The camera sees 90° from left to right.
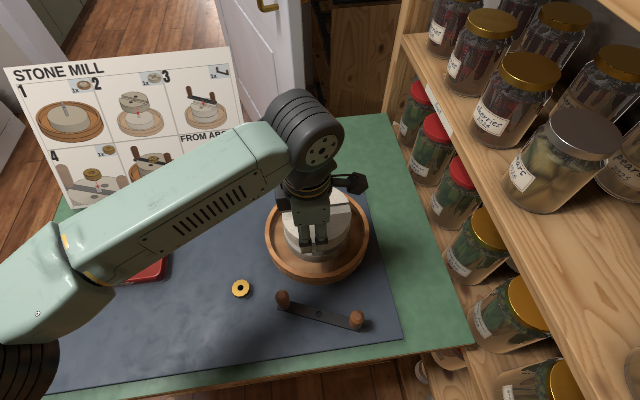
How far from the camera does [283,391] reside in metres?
1.186

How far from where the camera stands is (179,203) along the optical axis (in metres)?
0.285

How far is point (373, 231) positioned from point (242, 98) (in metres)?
1.607

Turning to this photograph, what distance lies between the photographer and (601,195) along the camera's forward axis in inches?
19.00

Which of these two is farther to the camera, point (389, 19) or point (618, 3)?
point (389, 19)

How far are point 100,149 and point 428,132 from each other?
2.341ft

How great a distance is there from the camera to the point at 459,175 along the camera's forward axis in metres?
0.646

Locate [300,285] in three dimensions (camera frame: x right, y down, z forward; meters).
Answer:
(-0.038, 0.165, 0.621)

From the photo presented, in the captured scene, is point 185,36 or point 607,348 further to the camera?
point 185,36

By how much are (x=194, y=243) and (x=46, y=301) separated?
0.419 m

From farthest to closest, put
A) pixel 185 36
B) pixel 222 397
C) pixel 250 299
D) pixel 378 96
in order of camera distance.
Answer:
pixel 185 36 → pixel 378 96 → pixel 222 397 → pixel 250 299

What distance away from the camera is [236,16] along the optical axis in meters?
1.315

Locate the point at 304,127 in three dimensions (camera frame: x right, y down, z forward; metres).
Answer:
(-0.015, -0.071, 0.314)

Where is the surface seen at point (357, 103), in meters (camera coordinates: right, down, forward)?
(0.176, -0.452, 1.504)

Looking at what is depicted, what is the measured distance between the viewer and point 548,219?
1.508 feet

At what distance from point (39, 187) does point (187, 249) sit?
163.9 cm

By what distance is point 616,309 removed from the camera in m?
0.388

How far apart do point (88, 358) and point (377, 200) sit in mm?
627

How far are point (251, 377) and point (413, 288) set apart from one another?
13.22 inches

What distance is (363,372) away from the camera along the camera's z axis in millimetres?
1219

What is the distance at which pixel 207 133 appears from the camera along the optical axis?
27.67 inches

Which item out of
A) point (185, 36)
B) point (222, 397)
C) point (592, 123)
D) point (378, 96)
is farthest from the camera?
point (185, 36)

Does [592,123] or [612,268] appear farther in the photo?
[612,268]
